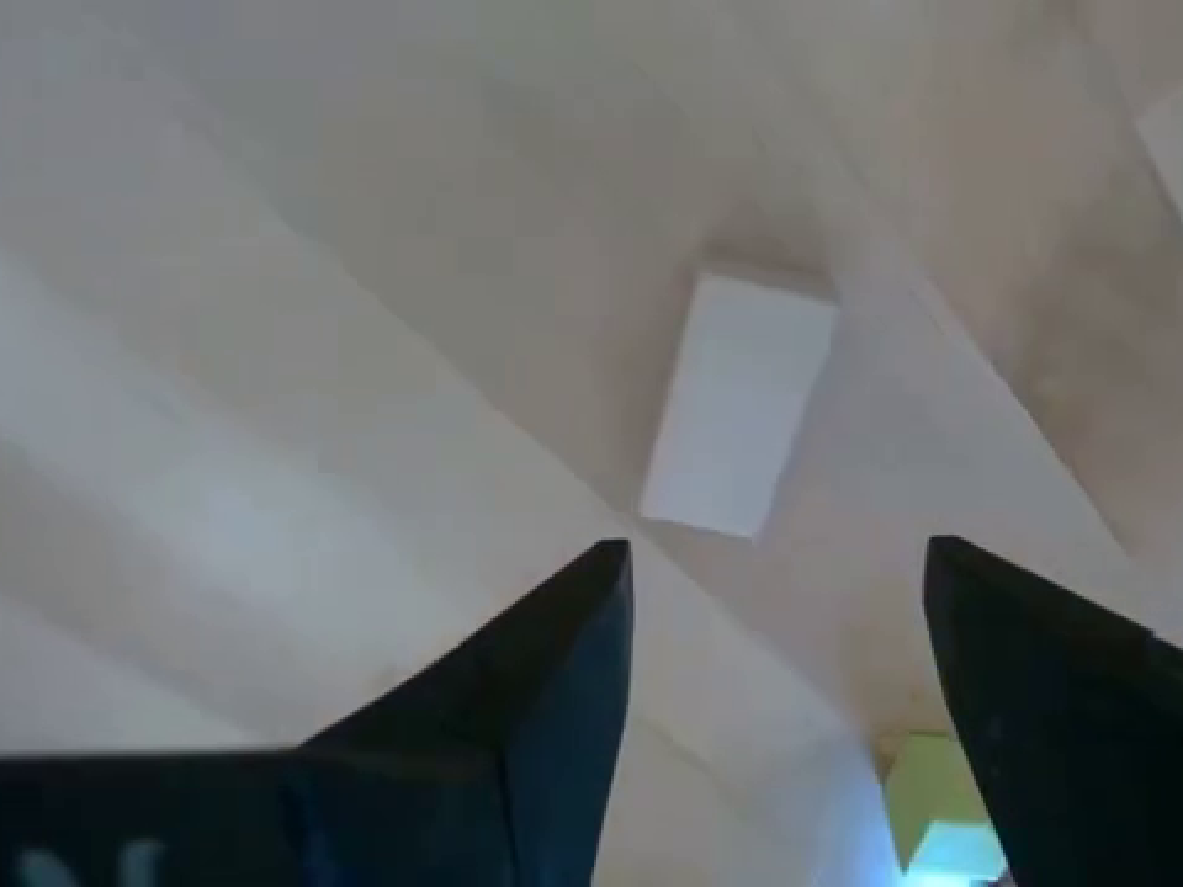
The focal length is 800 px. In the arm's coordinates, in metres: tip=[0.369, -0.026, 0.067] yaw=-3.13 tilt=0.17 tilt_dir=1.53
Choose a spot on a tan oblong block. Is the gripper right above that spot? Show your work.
Tan oblong block: pixel (738, 402)
Where the gripper would land: (768, 375)
Gap right in the picture ≈ -0.006 m
Gap up in the picture ≈ -0.006 m
Picture right, in the arm's axes = (cos(yaw), sin(yaw)) = (cos(-3.13), sin(-3.13)) = (-1.000, -0.012)
Picture up, in the arm's axes = (-sin(yaw), cos(yaw)) = (0.012, -1.000)
Move = gap right · picture right + gap up · picture up = -0.006 · (-1.000, -0.012) + (-0.006) · (0.012, -1.000) = (0.006, 0.006) m
New position = tip + move = (0.369, -0.026) + (0.006, 0.006) = (0.375, -0.020) m
Distance to move = √(0.006² + 0.006²) = 0.008 m
Lined up (within 0.02 m)? 0.008 < 0.02, so yes
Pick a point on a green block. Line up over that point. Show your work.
Green block: pixel (947, 801)
Where the gripper would land: (768, 375)
Gap right in the picture ≈ 0.055 m
Gap up in the picture ≈ -0.128 m
Picture right, in the arm's axes = (cos(yaw), sin(yaw)) = (cos(-3.13), sin(-3.13)) = (-1.000, -0.012)
Picture up, in the arm's axes = (-sin(yaw), cos(yaw)) = (0.012, -1.000)
Move = gap right · picture right + gap up · picture up = 0.055 · (-1.000, -0.012) + (-0.128) · (0.012, -1.000) = (-0.057, 0.127) m
New position = tip + move = (0.369, -0.026) + (-0.057, 0.127) = (0.312, 0.101) m
Distance to move = √((-0.057)² + 0.127²) = 0.139 m
Lined up already (within 0.02 m)? 0.139 ≥ 0.02, so no
